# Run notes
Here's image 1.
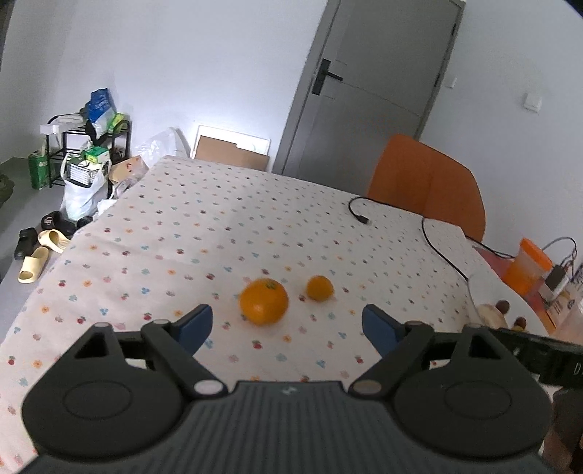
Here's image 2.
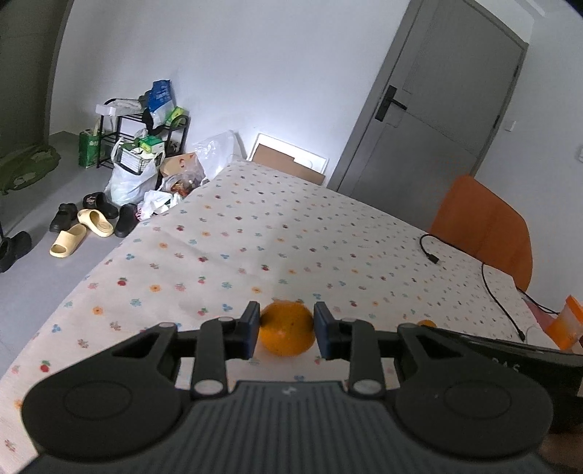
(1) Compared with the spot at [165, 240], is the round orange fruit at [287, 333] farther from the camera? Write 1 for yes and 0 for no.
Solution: 0
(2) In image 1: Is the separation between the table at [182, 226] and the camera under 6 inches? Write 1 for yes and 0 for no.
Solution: 0
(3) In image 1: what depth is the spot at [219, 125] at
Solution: 60.0 inches
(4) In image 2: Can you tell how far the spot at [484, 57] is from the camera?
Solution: 42.5 inches
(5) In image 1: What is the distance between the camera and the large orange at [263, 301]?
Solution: 8.1 inches
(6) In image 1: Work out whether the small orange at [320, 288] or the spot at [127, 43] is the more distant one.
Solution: the spot at [127, 43]
